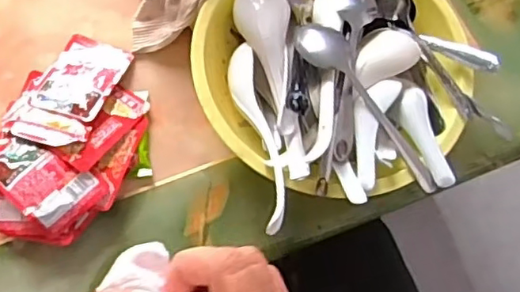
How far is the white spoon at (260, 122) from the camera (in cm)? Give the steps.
Edges: (237, 48), (282, 224)
True size parallel to the image plane ~ 15.5 cm
Size in pixels = sqrt((282 - 237)**2 + (224 - 48)**2) = 182 px
Focal length ~ 590 px
Distance from the camera = focal length * true size / size in pixels = 590 * 15.5 / 182 = 50.2 cm
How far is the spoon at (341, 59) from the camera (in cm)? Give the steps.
Edges: (294, 31), (436, 187)
True size parallel to the image plane ~ 18.7 cm
Size in pixels = sqrt((436 - 294)**2 + (187 - 31)**2) = 211 px
Distance from the camera = focal length * true size / size in pixels = 590 * 18.7 / 211 = 52.3 cm
